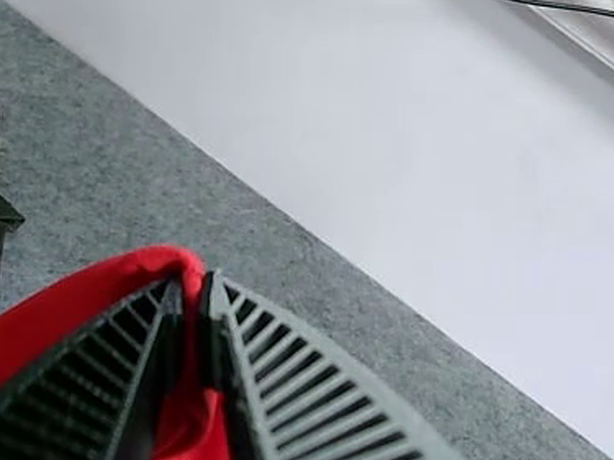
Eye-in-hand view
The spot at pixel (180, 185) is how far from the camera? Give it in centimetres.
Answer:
53.5
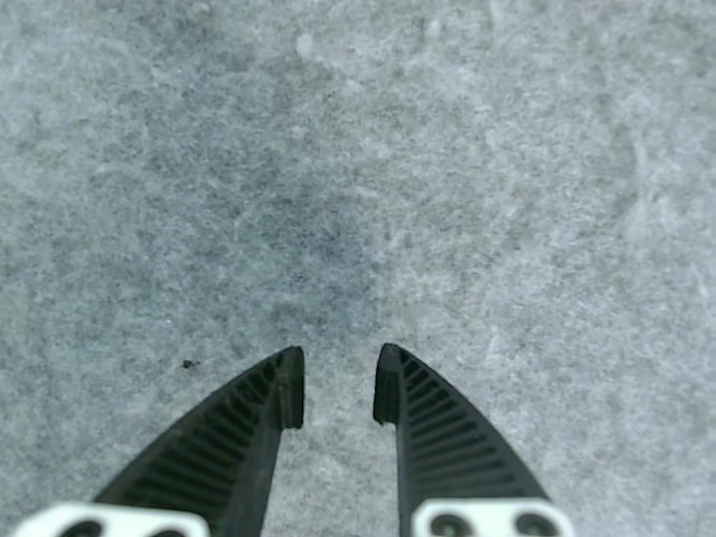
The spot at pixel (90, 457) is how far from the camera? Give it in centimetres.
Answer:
14.3
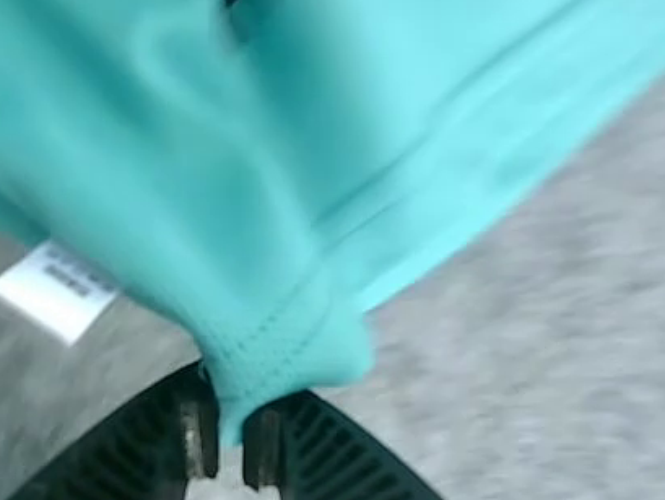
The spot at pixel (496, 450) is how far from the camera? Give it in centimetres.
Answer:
18.3
